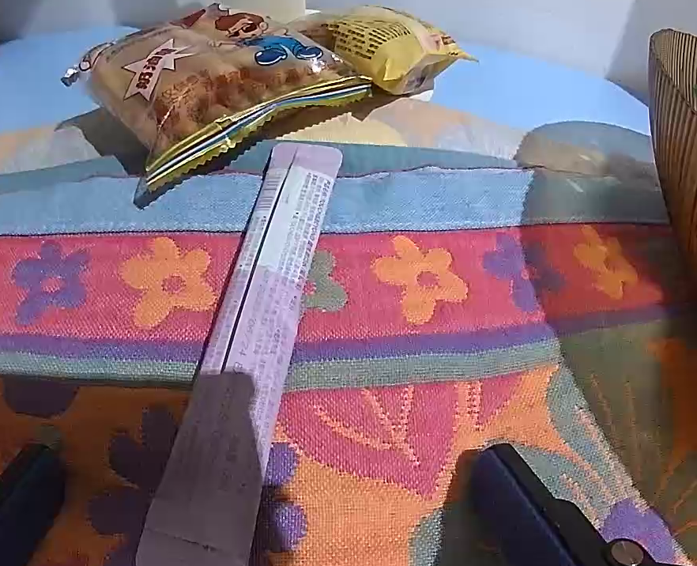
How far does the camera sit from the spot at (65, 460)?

About 99 mm.

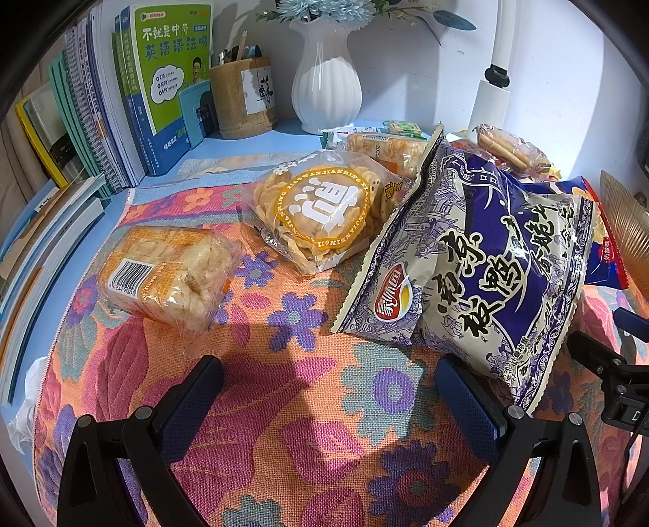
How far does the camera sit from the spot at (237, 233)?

About 157 mm.

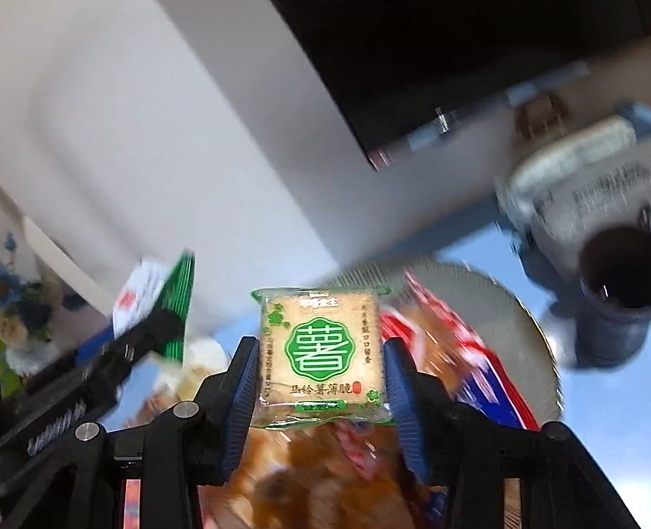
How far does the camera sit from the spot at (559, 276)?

About 262 mm.

